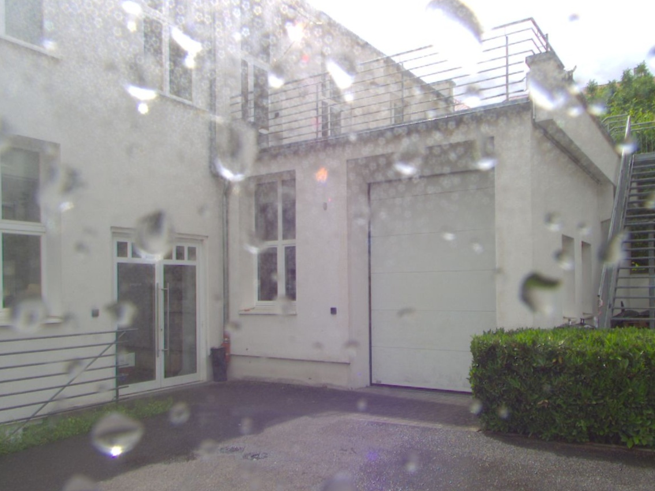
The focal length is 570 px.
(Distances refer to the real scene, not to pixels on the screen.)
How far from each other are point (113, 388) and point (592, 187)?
970 centimetres

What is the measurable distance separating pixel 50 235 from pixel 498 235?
6588mm

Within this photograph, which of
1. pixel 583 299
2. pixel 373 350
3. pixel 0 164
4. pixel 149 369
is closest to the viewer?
pixel 0 164

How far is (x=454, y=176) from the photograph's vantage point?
29.6ft

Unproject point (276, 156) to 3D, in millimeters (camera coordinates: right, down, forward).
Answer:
(-904, -1504, 10189)

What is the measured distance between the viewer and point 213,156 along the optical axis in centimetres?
1064

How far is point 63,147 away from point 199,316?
3.64 m

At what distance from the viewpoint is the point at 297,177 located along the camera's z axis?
992 centimetres

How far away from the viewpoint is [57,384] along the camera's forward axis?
799cm

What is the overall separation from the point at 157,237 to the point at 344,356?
12.2 ft

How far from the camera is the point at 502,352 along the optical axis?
18.9ft

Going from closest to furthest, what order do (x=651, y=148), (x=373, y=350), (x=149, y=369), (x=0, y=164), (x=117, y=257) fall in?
(x=0, y=164), (x=117, y=257), (x=373, y=350), (x=149, y=369), (x=651, y=148)

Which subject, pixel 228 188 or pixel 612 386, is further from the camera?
pixel 228 188

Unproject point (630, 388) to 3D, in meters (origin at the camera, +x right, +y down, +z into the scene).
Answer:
(2.79, 1.26, 5.10)

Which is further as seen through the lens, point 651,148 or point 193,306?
point 651,148

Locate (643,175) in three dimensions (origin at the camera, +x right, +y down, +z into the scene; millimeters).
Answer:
(7652, -1618, 13676)

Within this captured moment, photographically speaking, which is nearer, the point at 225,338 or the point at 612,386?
the point at 612,386

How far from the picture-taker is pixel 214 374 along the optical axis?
34.2 feet

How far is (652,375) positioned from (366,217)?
18.0ft

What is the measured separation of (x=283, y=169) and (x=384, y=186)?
181 cm

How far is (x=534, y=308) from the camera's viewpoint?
7533 millimetres

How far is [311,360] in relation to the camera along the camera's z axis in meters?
9.57

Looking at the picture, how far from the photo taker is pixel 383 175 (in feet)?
31.7
